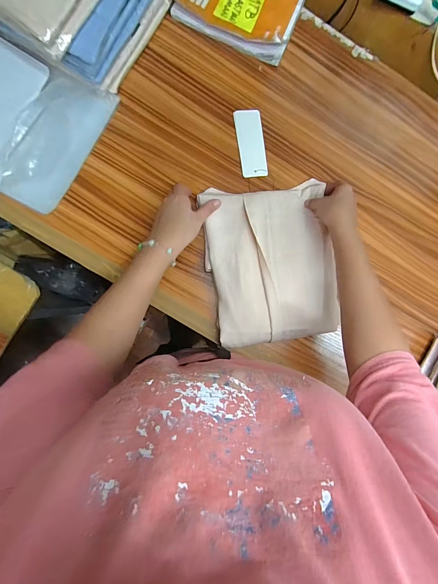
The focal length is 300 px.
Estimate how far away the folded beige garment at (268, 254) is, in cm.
49.3
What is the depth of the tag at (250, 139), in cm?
52.5
